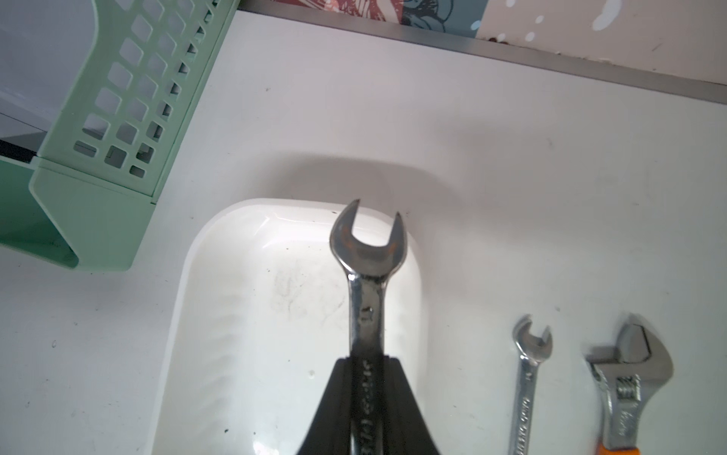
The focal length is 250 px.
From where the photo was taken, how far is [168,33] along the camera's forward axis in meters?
0.22

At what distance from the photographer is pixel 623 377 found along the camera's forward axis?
0.663 feet

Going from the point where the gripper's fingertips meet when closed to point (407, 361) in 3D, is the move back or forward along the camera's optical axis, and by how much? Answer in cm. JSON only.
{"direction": "forward", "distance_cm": 11.4}

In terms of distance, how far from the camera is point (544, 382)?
208mm

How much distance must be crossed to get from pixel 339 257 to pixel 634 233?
28.5 centimetres

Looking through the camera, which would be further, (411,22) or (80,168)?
(411,22)

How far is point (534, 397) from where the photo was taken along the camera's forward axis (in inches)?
8.14

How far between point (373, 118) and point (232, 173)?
0.15 metres

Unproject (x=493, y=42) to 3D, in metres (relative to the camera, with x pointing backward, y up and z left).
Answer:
(-0.266, 0.179, -0.137)

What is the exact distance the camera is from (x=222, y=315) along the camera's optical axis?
210 mm

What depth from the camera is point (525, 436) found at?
0.20m

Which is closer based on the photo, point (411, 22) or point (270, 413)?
point (270, 413)

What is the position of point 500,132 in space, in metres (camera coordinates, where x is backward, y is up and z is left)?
(-0.248, 0.085, -0.135)

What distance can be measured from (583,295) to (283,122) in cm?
31.2

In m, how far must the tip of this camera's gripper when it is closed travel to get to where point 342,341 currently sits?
0.13

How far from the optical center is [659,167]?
237mm

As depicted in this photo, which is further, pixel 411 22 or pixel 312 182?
pixel 411 22

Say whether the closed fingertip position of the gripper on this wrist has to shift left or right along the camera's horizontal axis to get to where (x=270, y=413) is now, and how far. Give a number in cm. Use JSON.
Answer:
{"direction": "left", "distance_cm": 7.5}

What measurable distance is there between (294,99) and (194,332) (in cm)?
21.2

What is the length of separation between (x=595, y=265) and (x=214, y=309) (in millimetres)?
323

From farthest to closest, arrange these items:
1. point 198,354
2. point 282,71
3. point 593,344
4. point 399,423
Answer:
point 282,71
point 593,344
point 198,354
point 399,423

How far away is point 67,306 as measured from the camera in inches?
9.03

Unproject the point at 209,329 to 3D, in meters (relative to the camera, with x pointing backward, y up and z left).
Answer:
(-0.195, -0.073, 0.116)

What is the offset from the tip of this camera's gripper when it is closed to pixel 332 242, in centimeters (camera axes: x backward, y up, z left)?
(-0.3, 4.5, 1.2)

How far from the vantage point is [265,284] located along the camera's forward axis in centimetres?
22.7

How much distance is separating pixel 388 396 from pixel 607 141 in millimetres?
309

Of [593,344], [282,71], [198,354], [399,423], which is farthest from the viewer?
[282,71]
